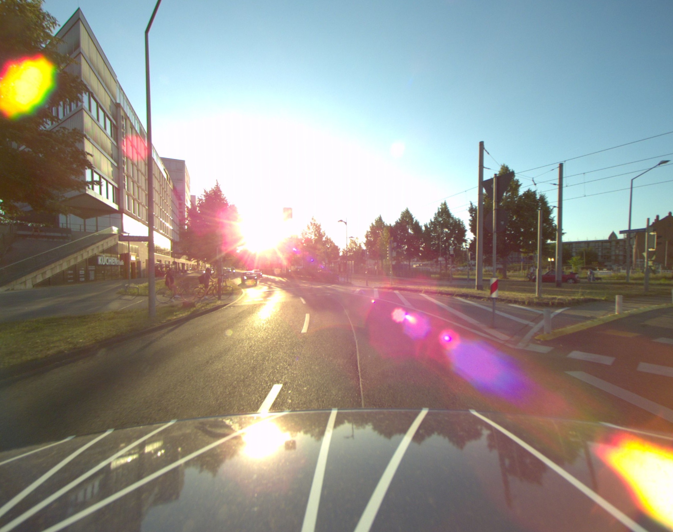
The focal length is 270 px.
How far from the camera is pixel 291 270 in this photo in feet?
153

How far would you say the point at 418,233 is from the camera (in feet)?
169

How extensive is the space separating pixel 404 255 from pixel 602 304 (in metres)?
44.7

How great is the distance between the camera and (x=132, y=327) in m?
7.91

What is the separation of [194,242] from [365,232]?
141 feet

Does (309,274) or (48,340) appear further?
(309,274)

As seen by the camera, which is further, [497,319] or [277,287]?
[277,287]

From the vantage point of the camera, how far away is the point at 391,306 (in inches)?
457

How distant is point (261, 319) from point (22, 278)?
24.1 meters

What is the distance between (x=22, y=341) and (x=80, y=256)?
28312 mm

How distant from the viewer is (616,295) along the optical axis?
46.9 feet

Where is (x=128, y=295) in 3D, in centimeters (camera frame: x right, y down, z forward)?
(-1342, 194, 1719)

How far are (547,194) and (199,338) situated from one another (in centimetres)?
4213

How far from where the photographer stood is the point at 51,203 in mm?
8153

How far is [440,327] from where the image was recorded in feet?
24.1

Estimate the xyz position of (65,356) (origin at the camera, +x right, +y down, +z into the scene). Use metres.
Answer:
(-5.36, 1.79, 5.23)

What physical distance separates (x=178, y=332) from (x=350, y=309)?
6.31m

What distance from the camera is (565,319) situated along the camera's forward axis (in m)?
7.90

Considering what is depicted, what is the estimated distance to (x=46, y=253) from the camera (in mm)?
25804

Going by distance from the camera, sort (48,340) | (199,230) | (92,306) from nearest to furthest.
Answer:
(48,340), (92,306), (199,230)

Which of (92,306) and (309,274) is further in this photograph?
(309,274)

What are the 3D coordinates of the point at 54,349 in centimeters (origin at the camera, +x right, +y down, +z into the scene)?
(-615, 182, 576)

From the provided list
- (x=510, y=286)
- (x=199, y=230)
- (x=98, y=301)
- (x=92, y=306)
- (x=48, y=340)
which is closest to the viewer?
(x=48, y=340)
